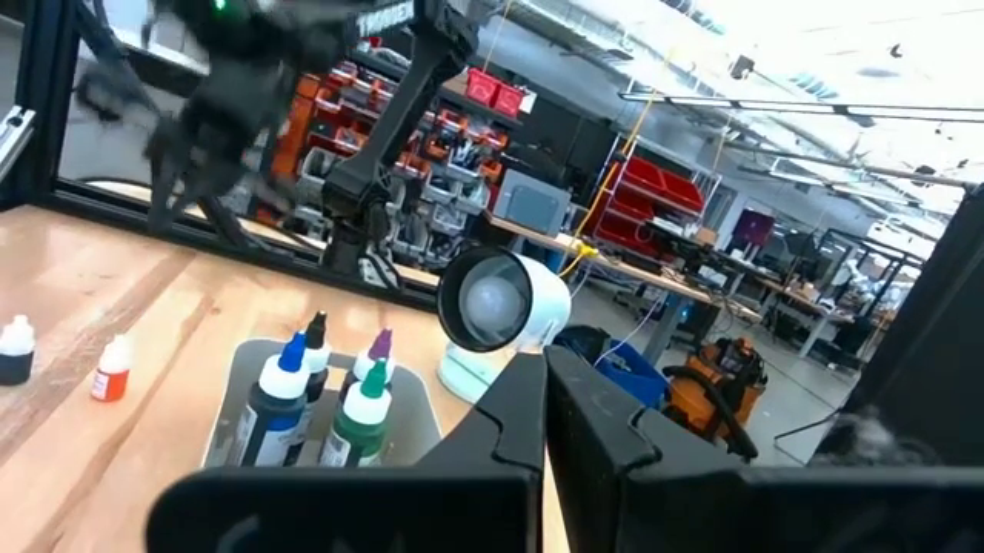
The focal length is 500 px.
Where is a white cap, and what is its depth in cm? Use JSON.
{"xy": [19, 331], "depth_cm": 33.1}
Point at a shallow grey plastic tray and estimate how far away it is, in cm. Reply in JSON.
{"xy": [415, 430], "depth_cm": 37.3}
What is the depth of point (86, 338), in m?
0.405
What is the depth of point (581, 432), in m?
0.072
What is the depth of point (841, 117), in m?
4.424
